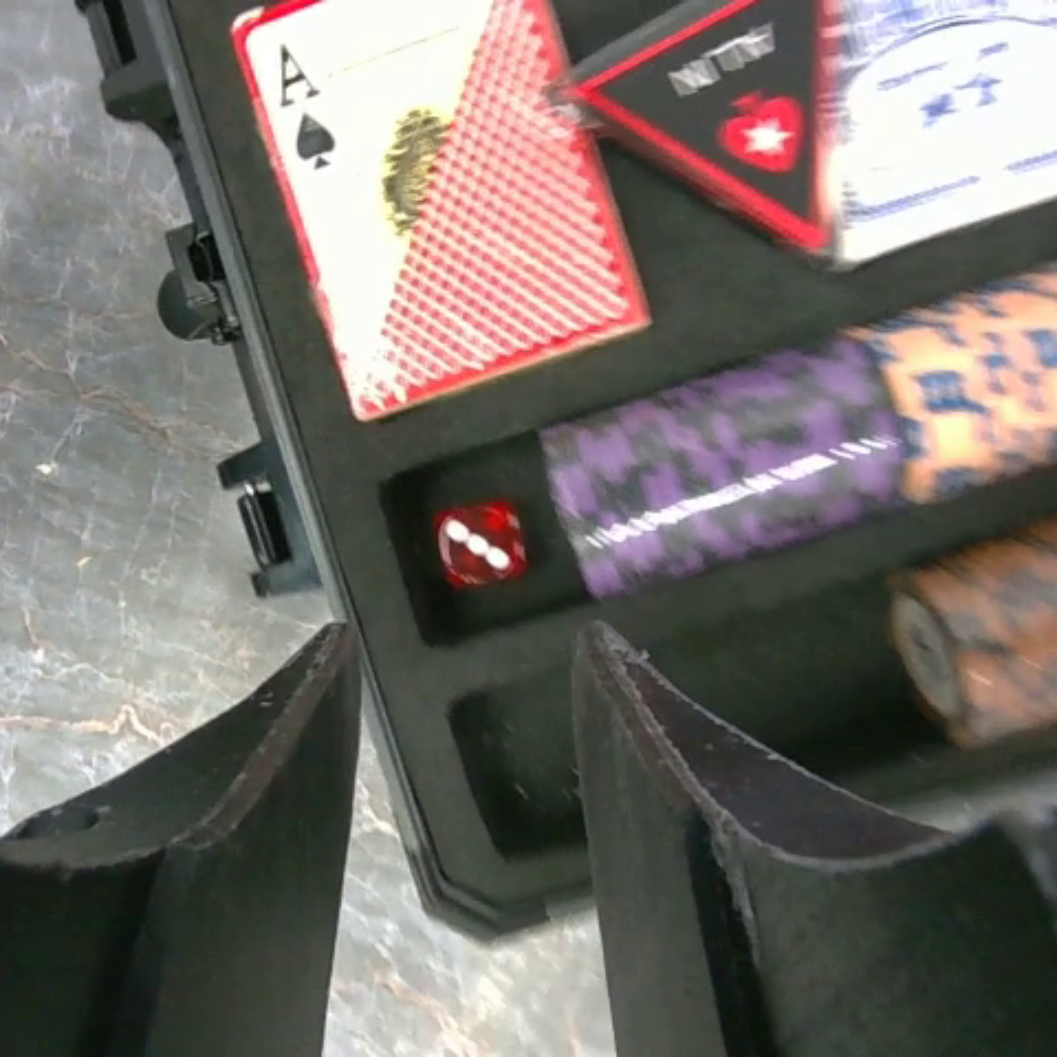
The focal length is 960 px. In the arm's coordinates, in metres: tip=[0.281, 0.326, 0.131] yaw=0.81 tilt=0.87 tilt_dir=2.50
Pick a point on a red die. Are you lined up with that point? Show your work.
Red die: pixel (476, 529)
Going straight down, the gripper lands at: (511, 596)
Error right in the image ≈ -0.007 m
Error up in the image ≈ 0.016 m
Image right, in the arm's axes = (cos(yaw), sin(yaw)) = (cos(0.81), sin(0.81)) = (0.689, 0.724)
Image up, in the arm's axes = (-sin(yaw), cos(yaw)) = (-0.724, 0.689)
Move = error right × image right + error up × image up = -0.007 × (0.689, 0.724) + 0.016 × (-0.724, 0.689) = (-0.016, 0.006) m
Goal = tip + move = (0.281, 0.326) + (-0.016, 0.006) = (0.265, 0.332) m
Length of the move = √((-0.016)² + 0.006²) = 0.017 m
Lined up (within 0.02 m)? 0.017 < 0.02, so yes
